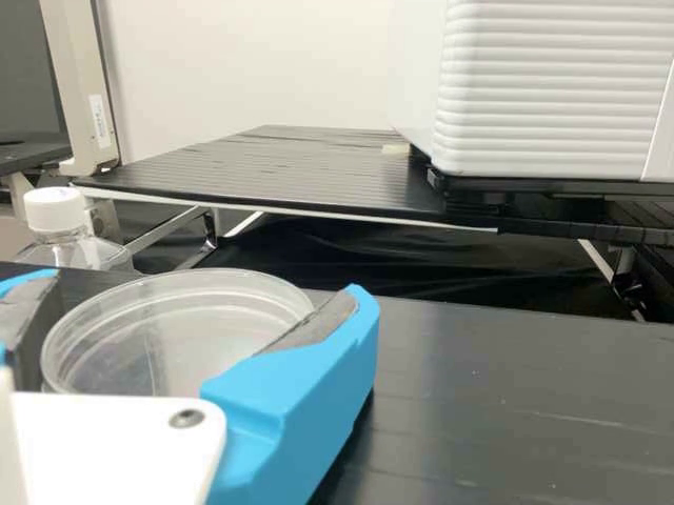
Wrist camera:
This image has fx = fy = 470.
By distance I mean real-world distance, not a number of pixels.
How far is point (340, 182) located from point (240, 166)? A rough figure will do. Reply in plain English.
Somewhere around 14 cm.

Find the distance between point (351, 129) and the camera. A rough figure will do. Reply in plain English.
Point (351, 129) sits about 99 cm away.

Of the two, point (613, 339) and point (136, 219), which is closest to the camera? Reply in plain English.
It looks like point (613, 339) is nearer.

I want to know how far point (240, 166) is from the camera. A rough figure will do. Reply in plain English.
Estimated at 57 cm.

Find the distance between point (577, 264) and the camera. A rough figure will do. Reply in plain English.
Point (577, 264) sits about 74 cm away.

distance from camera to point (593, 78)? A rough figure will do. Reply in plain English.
Somewhere near 29 cm.

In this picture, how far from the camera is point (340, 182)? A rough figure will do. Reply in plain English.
Looks like 49 cm.

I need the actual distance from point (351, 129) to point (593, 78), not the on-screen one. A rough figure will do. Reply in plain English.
My estimate is 73 cm.

